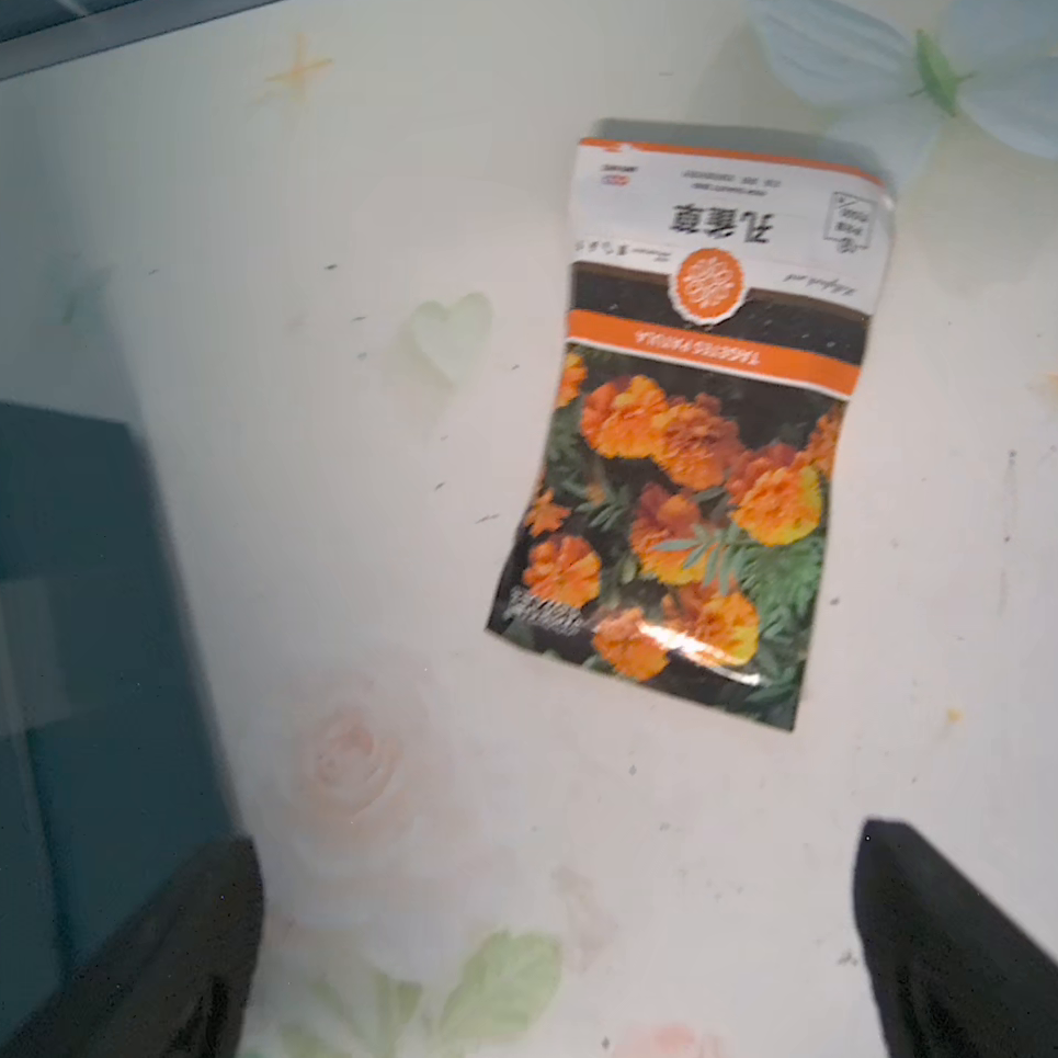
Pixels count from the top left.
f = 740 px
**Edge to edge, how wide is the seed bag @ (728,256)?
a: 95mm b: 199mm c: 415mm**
a

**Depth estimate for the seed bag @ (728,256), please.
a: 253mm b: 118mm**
a

